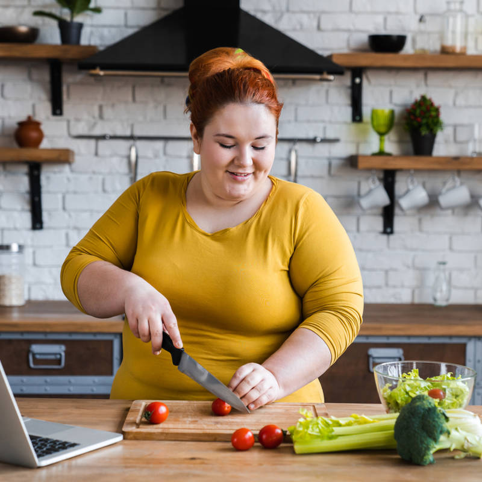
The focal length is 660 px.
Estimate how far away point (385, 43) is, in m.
2.814
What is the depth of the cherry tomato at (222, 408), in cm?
123.5
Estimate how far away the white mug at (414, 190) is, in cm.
286.9
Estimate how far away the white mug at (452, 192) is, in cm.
285.4
